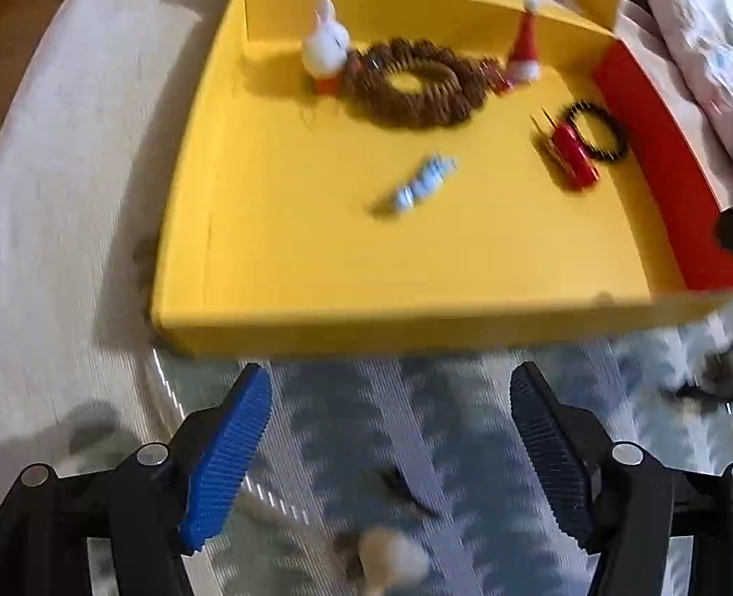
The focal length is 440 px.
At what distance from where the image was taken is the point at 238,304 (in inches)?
8.54

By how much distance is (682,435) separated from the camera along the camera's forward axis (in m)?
0.23

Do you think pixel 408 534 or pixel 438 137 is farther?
pixel 438 137

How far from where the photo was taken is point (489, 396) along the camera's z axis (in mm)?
230

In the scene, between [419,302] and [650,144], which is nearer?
[419,302]

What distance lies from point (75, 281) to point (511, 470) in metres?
0.27

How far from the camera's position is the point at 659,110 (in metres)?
0.26

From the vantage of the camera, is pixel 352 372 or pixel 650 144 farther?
pixel 650 144

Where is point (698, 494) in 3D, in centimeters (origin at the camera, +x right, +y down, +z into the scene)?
(6.7, 4.3, 6.4)

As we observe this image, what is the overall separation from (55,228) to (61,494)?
0.698 feet

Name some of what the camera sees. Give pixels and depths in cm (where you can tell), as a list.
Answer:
- white bunny (325,41): 23.9 cm
- bed (49,165): 22.9 cm
- little red hat (523,44): 28.0 cm
- brown bead ring (415,90)
- big yellow box (310,250): 23.2 cm

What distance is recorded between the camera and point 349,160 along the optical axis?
0.26 metres

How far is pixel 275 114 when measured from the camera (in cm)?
26.5

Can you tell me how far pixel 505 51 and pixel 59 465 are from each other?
43.6 centimetres

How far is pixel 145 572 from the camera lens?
0.05 m

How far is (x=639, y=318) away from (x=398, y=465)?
0.15 meters

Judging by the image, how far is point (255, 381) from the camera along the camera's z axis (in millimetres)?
111

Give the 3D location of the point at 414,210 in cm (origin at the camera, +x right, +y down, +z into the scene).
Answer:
(2.8, -5.0, 24.7)
